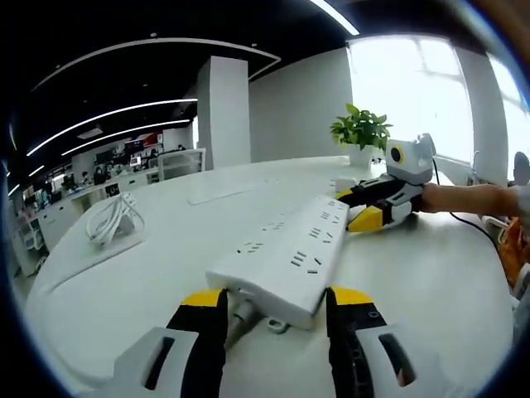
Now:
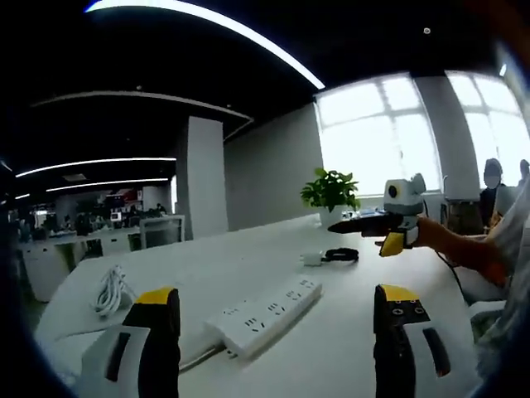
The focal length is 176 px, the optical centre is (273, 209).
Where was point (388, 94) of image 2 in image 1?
[427, 55]
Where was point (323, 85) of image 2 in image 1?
[357, 32]
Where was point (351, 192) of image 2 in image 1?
[384, 135]
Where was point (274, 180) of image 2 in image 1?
[301, 119]
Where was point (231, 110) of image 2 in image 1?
[256, 49]
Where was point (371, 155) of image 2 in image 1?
[404, 109]
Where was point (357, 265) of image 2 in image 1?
hidden
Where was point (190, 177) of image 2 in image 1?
[213, 116]
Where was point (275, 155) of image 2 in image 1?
[303, 95]
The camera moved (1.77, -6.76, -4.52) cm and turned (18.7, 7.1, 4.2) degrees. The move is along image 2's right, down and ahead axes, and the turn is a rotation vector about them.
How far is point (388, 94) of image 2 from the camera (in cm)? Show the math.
Match in image 1: (427, 55)
Lens distortion: too large to triangulate
Estimated depth ≈ 169.7 cm
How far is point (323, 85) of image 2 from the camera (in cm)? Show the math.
Match in image 1: (357, 32)
Lens distortion: too large to triangulate
Estimated depth ≈ 197.9 cm
